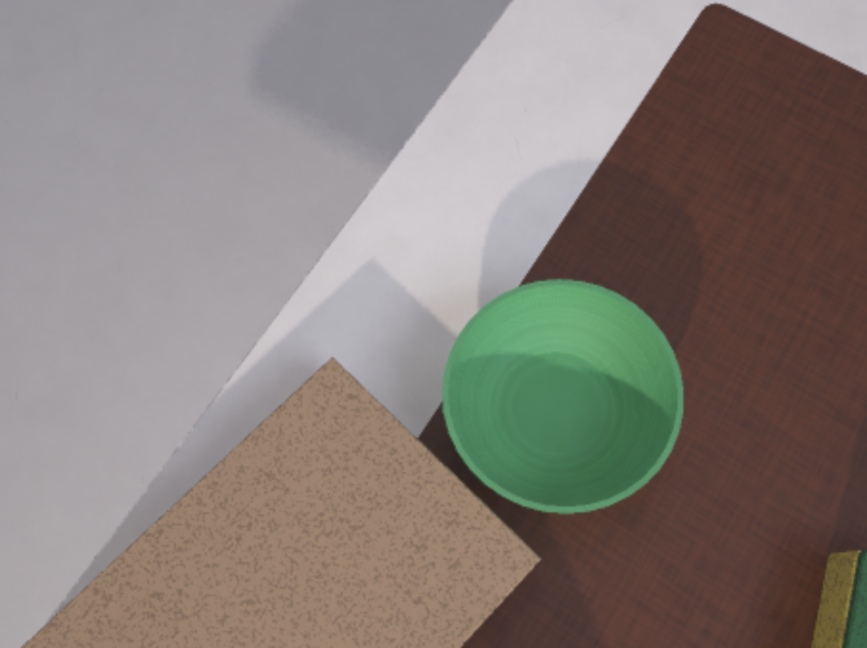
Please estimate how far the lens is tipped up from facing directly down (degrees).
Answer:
20
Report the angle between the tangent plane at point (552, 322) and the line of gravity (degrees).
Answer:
41
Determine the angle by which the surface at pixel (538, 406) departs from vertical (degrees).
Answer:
90
